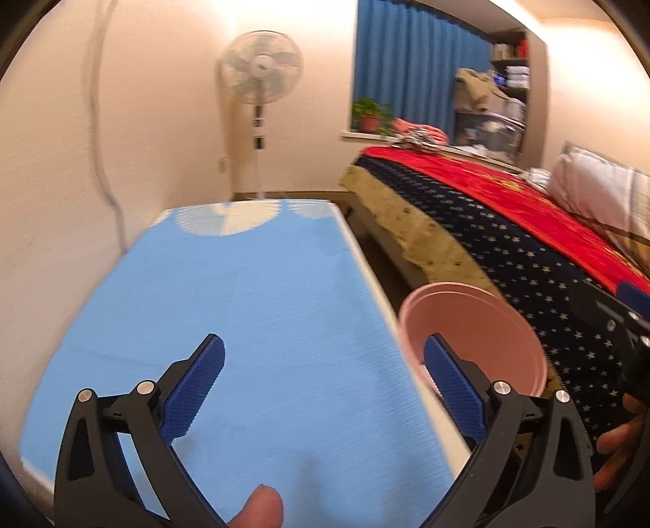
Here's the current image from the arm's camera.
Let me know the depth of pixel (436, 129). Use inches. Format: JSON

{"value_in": 63.9}

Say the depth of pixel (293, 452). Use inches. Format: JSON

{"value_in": 6.3}

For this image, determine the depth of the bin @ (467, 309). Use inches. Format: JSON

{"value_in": 15.2}

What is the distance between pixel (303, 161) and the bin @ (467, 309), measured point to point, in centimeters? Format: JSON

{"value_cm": 145.5}

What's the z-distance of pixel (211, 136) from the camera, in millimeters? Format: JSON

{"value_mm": 1001}

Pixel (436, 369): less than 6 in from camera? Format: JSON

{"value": true}

